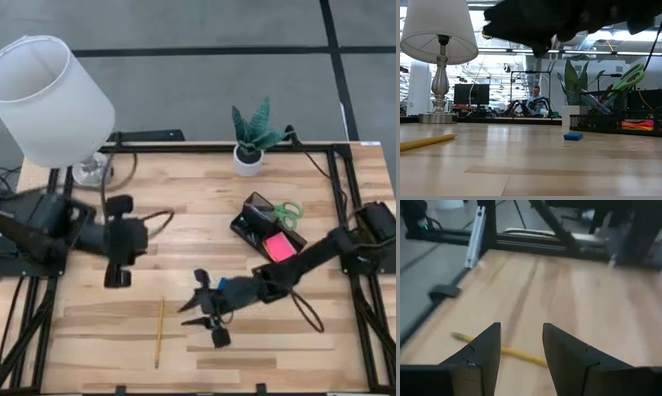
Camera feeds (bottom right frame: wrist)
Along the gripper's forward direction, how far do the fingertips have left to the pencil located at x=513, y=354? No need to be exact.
about 4 inches
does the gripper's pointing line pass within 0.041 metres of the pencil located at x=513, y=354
no
